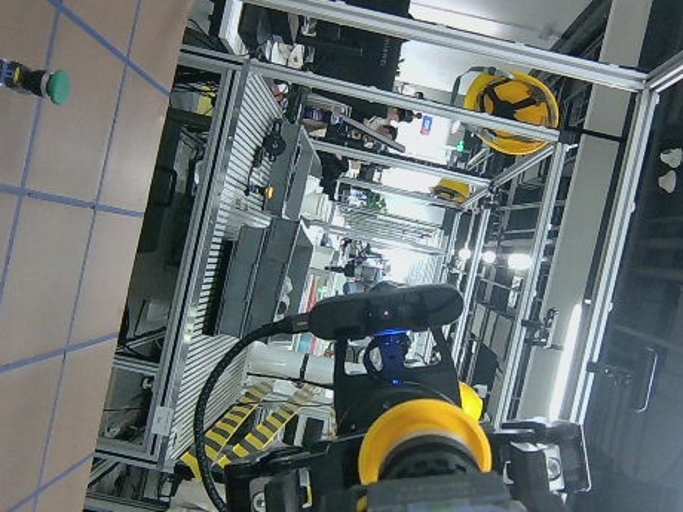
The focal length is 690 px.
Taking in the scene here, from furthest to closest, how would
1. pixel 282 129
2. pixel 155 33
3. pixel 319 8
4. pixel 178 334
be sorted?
1. pixel 282 129
2. pixel 178 334
3. pixel 319 8
4. pixel 155 33

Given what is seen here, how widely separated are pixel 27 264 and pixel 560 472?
2.841ft

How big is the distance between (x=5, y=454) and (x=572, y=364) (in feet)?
3.38

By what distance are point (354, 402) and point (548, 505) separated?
0.22m

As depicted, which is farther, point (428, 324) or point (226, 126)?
point (226, 126)

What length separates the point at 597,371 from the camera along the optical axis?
53.81 inches

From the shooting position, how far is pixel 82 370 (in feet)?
4.05

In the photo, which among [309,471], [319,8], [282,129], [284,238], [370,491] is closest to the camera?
[370,491]

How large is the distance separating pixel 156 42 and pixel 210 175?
687 millimetres

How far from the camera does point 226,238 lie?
2136 mm

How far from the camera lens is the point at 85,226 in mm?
1120

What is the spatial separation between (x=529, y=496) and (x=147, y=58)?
1.22 metres

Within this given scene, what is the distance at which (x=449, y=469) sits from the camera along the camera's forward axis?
175mm

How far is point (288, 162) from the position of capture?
2.50 meters

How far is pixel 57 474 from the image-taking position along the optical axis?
121.7cm

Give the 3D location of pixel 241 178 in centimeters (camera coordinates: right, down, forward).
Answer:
(-30.8, -23.8, 216.5)

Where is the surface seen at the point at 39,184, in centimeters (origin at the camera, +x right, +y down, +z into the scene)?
(-40.3, -9.5, 95.4)

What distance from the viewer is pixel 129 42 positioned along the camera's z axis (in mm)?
1140

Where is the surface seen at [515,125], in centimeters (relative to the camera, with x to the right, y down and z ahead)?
(46.6, -34.9, 183.0)

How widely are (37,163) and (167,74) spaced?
1.517 ft

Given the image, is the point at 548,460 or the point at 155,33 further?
the point at 155,33

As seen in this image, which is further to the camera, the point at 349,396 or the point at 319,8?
the point at 319,8

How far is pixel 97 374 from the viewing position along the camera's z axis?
4.280 ft
